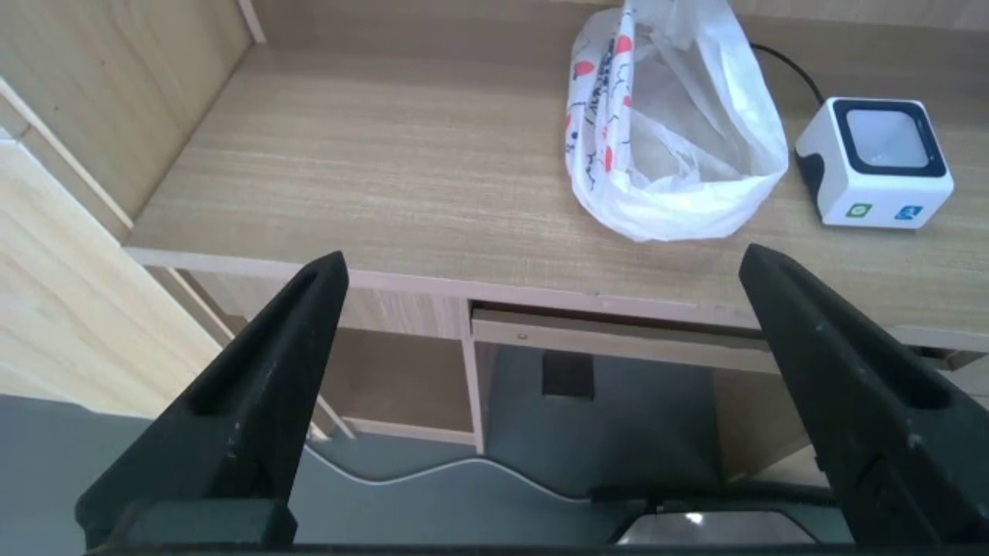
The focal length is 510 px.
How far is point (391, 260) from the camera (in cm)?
45.4
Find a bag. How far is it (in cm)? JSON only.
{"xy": [665, 125], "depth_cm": 54.5}
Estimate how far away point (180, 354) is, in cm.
70.0
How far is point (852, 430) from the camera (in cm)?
8.9
